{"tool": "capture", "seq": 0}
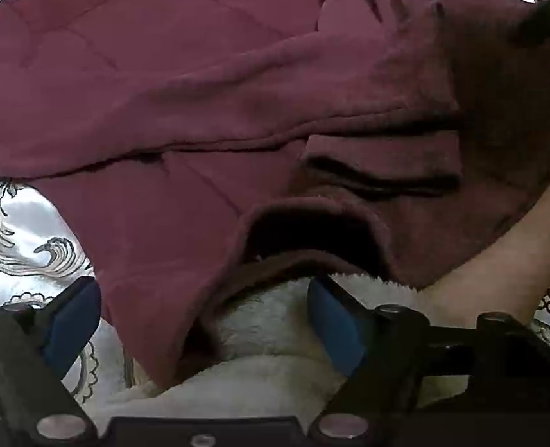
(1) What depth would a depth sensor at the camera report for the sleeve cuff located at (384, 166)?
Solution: 0.27 meters.
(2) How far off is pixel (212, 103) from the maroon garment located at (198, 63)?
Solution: 0.05 meters.
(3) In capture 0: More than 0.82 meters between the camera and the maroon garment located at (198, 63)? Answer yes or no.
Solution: No.
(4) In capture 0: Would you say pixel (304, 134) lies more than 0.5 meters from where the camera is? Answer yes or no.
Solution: No.
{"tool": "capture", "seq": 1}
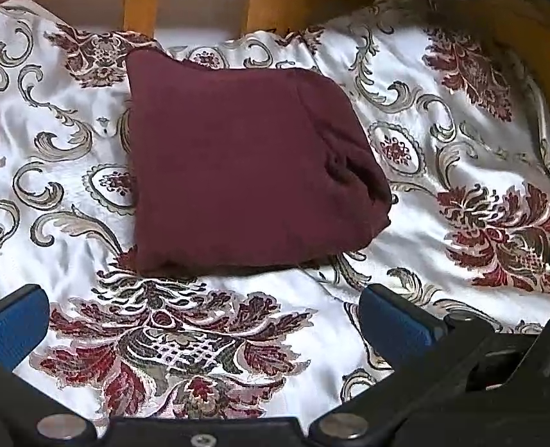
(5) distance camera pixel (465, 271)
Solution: 0.40 meters.
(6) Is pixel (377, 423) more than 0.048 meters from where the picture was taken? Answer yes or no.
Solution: Yes.
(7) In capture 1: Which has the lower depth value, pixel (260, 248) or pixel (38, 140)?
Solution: Pixel (260, 248).
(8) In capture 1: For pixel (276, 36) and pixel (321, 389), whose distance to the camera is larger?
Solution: Pixel (276, 36).
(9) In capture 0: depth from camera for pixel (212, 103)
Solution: 0.33 meters.
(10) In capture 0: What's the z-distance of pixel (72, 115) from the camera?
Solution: 0.36 meters.
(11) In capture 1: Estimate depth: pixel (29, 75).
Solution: 0.49 meters.
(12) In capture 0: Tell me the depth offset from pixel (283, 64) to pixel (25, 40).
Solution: 0.07 meters.
